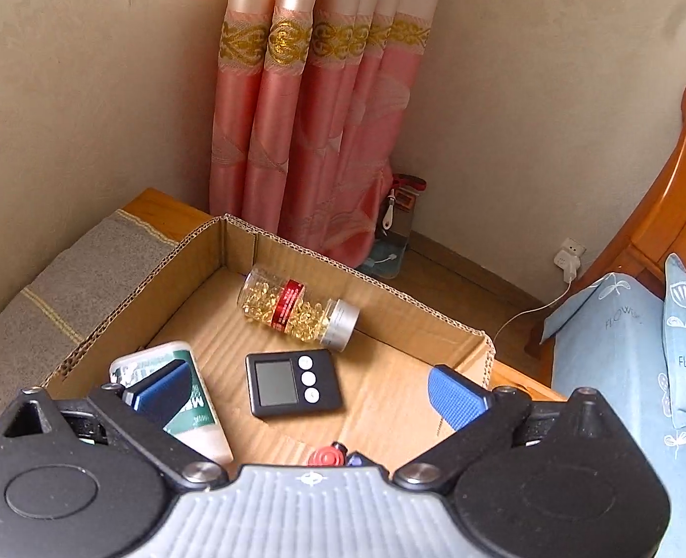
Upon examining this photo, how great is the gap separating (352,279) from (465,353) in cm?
11.5

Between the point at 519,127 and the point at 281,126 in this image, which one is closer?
the point at 281,126

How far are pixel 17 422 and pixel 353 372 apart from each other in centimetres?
26.1

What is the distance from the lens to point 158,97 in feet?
1.194

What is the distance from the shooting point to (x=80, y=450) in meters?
0.051

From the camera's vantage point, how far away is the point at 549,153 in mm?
886

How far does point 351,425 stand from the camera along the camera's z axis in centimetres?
26.8

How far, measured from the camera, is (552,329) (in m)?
0.958

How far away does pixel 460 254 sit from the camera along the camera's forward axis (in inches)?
48.53

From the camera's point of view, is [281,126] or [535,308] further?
[535,308]

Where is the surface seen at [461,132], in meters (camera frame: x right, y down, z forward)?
(0.346, -0.416, 0.964)

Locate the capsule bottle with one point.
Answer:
(297, 310)

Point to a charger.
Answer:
(569, 255)

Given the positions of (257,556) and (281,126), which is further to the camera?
(281,126)

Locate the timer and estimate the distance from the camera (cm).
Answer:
(295, 382), 26.9 cm

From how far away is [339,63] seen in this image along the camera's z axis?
1.412 ft

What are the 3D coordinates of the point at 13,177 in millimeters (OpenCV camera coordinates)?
(-299, -95, 226)

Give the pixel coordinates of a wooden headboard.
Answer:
(670,208)

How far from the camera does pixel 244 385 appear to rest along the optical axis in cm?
26.6

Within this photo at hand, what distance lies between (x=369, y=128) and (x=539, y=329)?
79.6cm

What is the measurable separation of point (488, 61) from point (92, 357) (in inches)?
40.59
